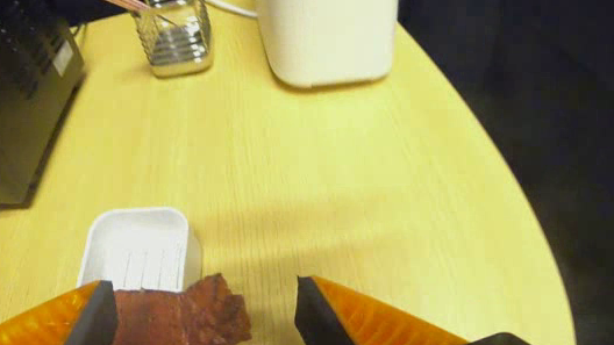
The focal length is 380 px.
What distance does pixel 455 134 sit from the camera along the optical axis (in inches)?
12.61

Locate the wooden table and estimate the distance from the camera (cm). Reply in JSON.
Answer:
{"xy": [327, 189], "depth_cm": 29.1}

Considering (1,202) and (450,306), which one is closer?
(450,306)

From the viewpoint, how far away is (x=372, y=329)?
0.110 metres

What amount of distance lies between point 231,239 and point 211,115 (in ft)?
0.508

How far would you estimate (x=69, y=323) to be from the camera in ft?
0.317

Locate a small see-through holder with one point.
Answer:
(173, 26)

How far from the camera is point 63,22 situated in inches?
13.59

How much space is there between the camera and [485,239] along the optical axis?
0.252m

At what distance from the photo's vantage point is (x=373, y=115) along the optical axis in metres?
0.343

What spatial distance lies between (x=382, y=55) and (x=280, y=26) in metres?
0.104

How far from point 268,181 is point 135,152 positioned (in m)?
0.133

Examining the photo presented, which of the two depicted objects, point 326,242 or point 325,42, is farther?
point 325,42

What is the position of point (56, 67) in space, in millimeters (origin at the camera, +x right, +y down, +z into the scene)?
(-265, -128, 331)

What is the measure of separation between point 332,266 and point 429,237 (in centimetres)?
7.3

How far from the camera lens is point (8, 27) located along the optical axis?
9.55 inches

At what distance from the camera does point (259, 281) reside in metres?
0.242

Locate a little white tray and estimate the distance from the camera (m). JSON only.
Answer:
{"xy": [136, 251], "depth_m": 0.242}

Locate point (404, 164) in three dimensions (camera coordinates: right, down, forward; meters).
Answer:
(0.079, -0.006, 0.303)

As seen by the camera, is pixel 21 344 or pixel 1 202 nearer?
pixel 21 344
